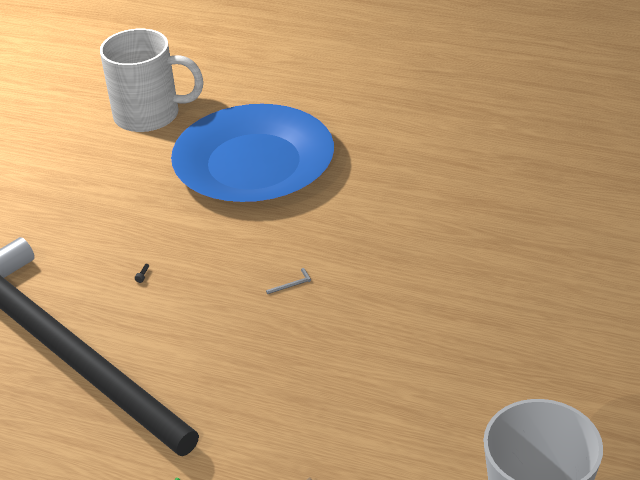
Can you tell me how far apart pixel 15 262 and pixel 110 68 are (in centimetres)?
26.6

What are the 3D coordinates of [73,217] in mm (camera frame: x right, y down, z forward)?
(-262, -24, 1268)

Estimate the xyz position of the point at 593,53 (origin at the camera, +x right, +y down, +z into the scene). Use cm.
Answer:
(33.4, -22.8, 145.7)

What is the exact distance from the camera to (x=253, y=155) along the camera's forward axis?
1.328m

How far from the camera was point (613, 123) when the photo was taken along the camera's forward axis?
1346 mm

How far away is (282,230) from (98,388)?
0.273 m

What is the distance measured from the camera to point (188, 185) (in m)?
1.270

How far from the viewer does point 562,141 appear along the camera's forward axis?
132.5cm

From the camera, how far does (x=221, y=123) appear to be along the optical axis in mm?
1362

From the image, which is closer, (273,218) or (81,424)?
(81,424)

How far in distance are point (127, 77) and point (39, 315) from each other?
33.3 cm

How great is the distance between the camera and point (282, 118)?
136.3 cm

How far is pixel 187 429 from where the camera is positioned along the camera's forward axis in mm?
1007

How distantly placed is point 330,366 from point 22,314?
0.974ft

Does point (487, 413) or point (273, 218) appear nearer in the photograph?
point (487, 413)

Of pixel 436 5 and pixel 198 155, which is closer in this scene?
pixel 198 155

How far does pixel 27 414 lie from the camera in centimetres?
106.2
